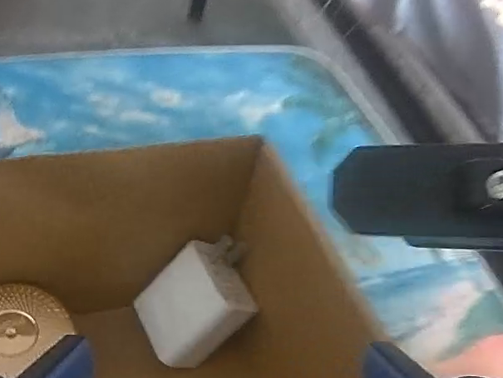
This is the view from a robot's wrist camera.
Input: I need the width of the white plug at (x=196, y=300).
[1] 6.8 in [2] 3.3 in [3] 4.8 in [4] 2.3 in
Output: 4
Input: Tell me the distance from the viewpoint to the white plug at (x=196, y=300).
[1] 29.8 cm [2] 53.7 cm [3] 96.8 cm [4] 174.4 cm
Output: 1
